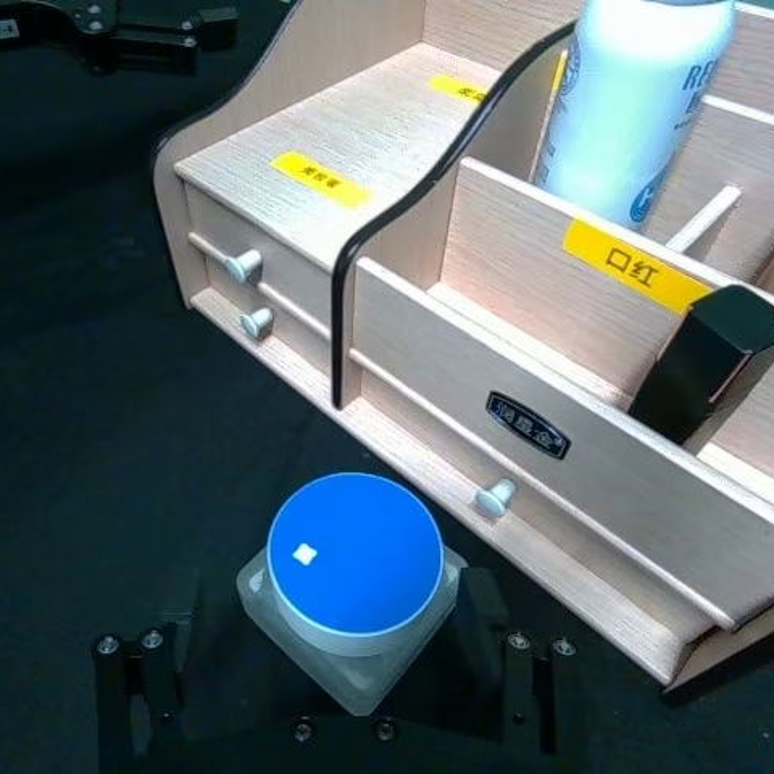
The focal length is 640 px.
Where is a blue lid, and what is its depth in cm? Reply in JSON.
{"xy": [353, 552], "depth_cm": 19.3}
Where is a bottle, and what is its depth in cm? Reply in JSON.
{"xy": [644, 57], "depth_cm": 18.3}
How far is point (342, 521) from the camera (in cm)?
20.0
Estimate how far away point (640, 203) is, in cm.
22.1
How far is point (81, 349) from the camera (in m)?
0.327
